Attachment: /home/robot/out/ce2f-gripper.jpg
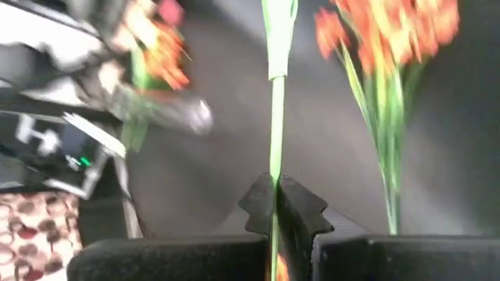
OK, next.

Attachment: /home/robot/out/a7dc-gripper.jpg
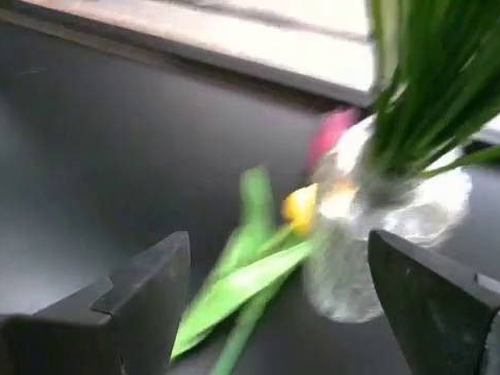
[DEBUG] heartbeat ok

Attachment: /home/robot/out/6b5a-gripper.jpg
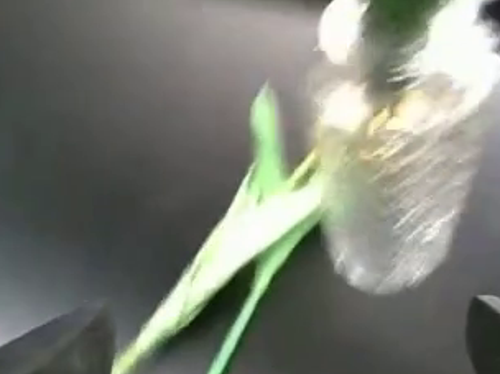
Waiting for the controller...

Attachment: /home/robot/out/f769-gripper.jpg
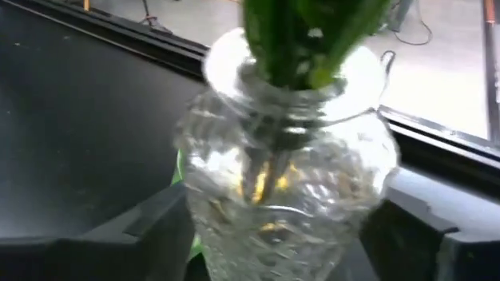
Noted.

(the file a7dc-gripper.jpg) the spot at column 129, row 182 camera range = 0.277m.
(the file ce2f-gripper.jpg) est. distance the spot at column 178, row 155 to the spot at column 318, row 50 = 0.326m.
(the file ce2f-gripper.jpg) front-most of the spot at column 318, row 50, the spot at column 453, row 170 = The spot at column 453, row 170.
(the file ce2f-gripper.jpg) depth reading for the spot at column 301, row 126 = 0.326m.
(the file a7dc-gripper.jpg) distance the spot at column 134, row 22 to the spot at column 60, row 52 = 0.092m.
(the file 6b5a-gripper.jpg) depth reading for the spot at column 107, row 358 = 0.096m.
